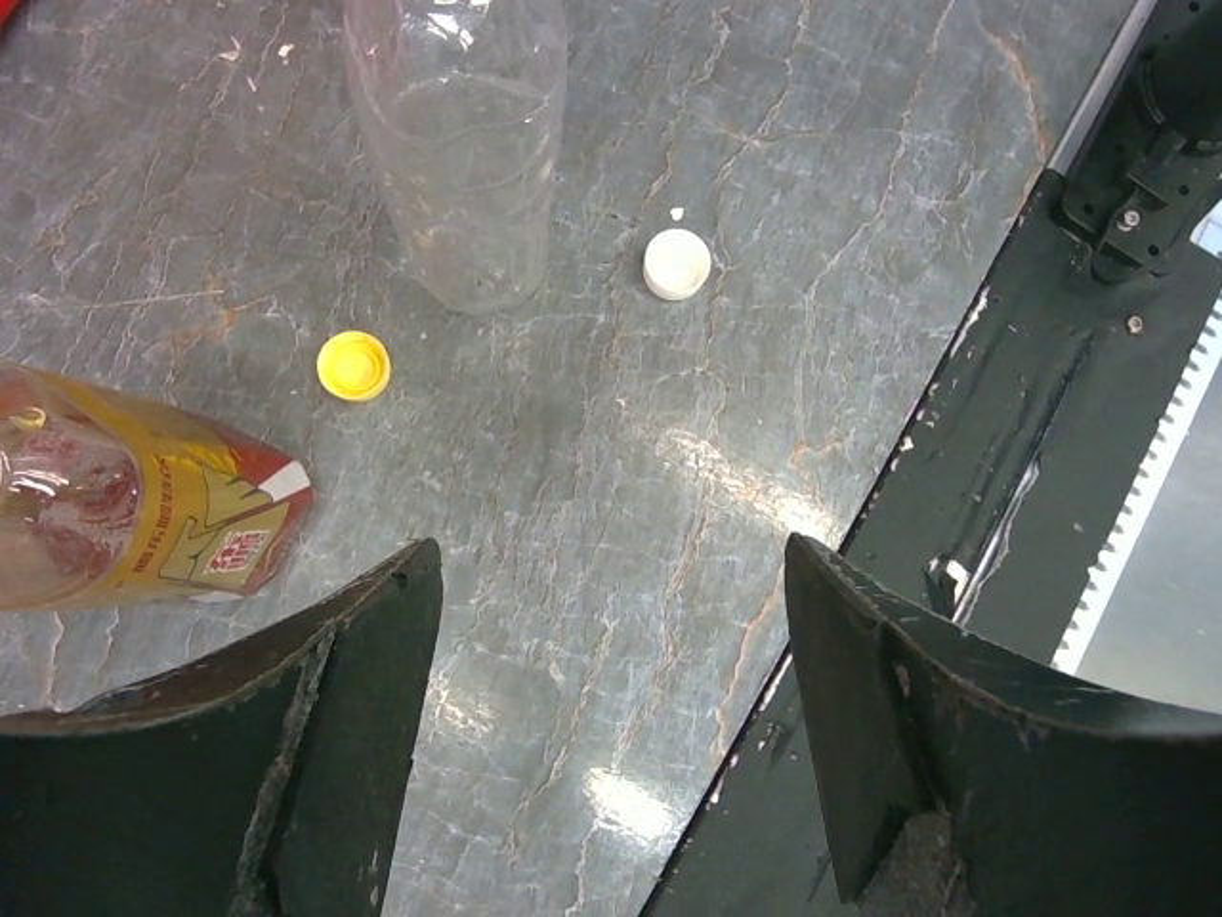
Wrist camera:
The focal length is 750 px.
width of the yellow cap @ <354, 362>?
[A] 0.015 metres [B] 0.008 metres [C] 0.031 metres [D] 0.062 metres
Answer:
[C] 0.031 metres
Measure the width of the white cap @ <676, 253> from the image.
[A] 0.019 metres [B] 0.032 metres [C] 0.012 metres
Answer:
[B] 0.032 metres
Which is the more distant of the labelled bottle @ <455, 81> and the yellow cap @ <354, 362>?
[A] the yellow cap [B] the labelled bottle
Answer:
[A] the yellow cap
Distance of the white cap @ <676, 253> from the lens?
[A] 0.201 metres [B] 0.116 metres [C] 0.350 metres
Answer:
[C] 0.350 metres
